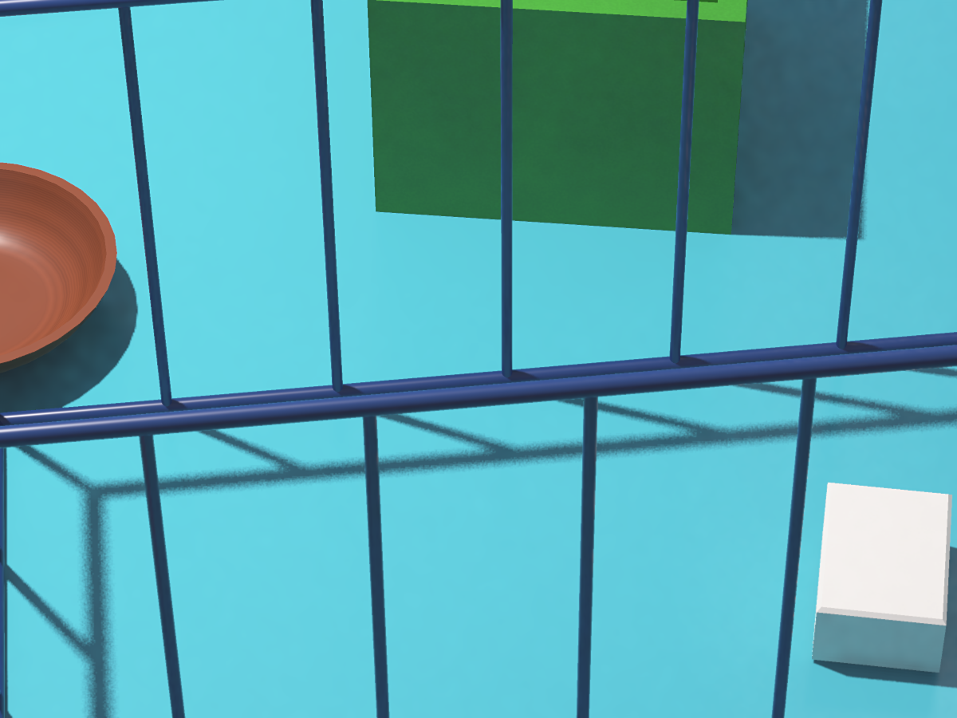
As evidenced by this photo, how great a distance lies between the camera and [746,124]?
93.4 centimetres

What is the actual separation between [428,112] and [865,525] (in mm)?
185

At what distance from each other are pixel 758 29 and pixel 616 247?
114 millimetres

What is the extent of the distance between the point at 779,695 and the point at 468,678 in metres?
0.091

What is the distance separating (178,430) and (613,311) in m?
0.258

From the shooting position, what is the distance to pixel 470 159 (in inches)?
34.96

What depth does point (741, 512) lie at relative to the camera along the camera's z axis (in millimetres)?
816

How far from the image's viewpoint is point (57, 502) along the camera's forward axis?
0.821m

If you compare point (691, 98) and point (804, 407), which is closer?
point (804, 407)

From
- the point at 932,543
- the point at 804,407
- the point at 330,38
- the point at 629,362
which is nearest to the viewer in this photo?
the point at 804,407

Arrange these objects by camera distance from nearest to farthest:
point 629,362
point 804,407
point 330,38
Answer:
point 804,407 → point 629,362 → point 330,38

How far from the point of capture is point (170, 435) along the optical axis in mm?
839

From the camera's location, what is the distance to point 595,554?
0.806 m

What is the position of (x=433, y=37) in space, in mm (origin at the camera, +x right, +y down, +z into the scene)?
(-13, -90, 859)

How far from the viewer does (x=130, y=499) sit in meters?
0.822

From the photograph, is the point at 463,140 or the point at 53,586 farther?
the point at 463,140

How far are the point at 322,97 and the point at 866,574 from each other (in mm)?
182

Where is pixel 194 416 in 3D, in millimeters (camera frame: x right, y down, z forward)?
(-59, 12, 638)

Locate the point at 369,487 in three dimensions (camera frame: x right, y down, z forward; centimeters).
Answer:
(-2.3, 2.8, 65.8)

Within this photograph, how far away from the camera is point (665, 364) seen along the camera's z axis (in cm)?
85.1

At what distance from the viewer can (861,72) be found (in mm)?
952

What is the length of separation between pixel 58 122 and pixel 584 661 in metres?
0.312
